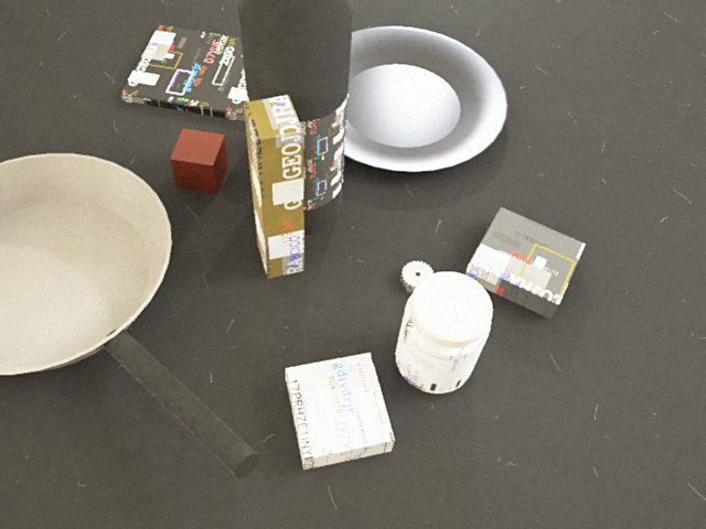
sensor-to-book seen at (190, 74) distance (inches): 31.4
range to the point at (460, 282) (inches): 21.5
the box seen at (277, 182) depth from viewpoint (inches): 21.4
